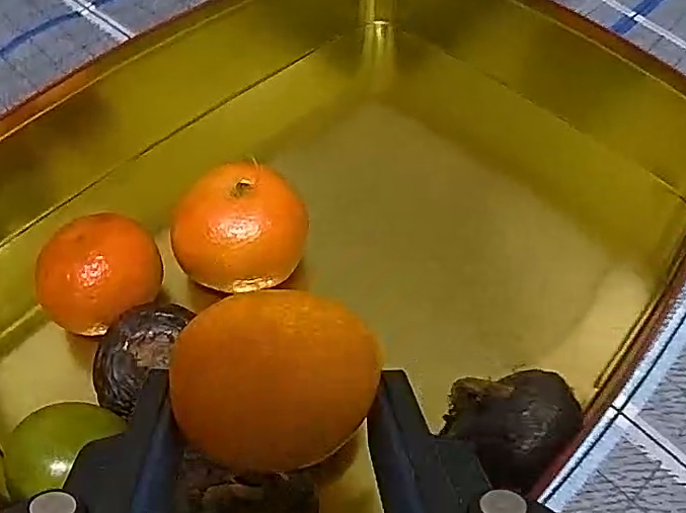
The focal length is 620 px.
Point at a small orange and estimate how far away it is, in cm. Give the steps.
Pixel: (100, 265)
Endpoints: (42, 307), (149, 233)
Size in the image = √((149 - 42)² + (307 - 233)²) = 130 px
True size ≈ 3.8 cm
Depth = focal length · true size / size in the image = 620 · 3.8 / 130 = 18.1 cm
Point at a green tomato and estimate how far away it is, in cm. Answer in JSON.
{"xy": [37, 452], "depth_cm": 12.6}
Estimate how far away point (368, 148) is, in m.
0.227
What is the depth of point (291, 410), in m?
0.099
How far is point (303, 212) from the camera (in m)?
0.180
